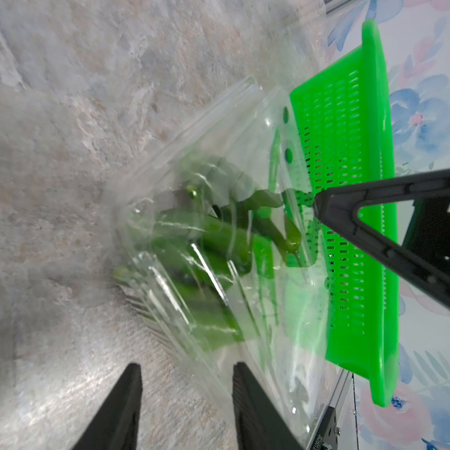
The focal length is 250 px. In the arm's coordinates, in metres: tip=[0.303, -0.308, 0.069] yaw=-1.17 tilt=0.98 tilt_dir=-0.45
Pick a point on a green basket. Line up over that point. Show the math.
Green basket: pixel (342, 110)
Where the gripper would land: (110, 340)
Offset right in the image ≈ 0.211 m
Offset up in the image ≈ 0.180 m
Image right, in the arm's axes = (cos(yaw), sin(yaw)) = (cos(-1.17), sin(-1.17)) = (0.390, -0.921)
Image up, in the arm's axes = (-sin(yaw), cos(yaw)) = (0.921, 0.390)
Move = offset right × image right + offset up × image up = 0.211 × (0.390, -0.921) + 0.180 × (0.921, 0.390) = (0.248, -0.124) m
Target = tip + move = (0.303, -0.308) + (0.248, -0.124) = (0.551, -0.432) m
Length of the move = √(0.248² + (-0.124)²) = 0.277 m
Lined up already (within 0.02 m)? 0.277 ≥ 0.02, so no
